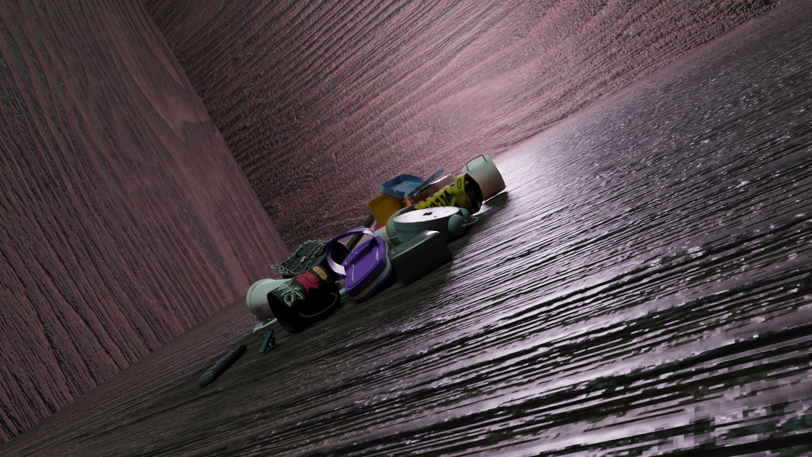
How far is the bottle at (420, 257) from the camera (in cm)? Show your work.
Edges: (393, 269), (444, 240)
True size parallel to the image plane ≈ 9.3 cm
Apparent size = √((444 - 393)² + (269 - 240)²) = 59 px
Focal length ≈ 580 px
Distance = focal length × true size / apparent size = 580 × 9.3 / 59 = 91.4 cm
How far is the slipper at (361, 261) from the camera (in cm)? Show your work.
Edges: (339, 234), (377, 290)
True size parallel to the image plane ≈ 11.9 cm
Apparent size = √((377 - 339)² + (290 - 234)²) = 68 px
Distance = focal length × true size / apparent size = 580 × 11.9 / 68 = 101.5 cm
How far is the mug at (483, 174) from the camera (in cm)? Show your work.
Edges: (471, 158), (496, 195)
True size parallel to the image plane ≈ 10.0 cm
Apparent size = √((496 - 471)² + (195 - 158)²) = 45 px
Distance = focal length × true size / apparent size = 580 × 10.0 / 45 = 128.9 cm
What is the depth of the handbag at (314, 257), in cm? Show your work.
Edges: (272, 266), (347, 247)
True size parallel to the image plane ≈ 17.7 cm
Apparent size = √((347 - 272)² + (266 - 247)²) = 77 px
Distance = focal length × true size / apparent size = 580 × 17.7 / 77 = 133.3 cm
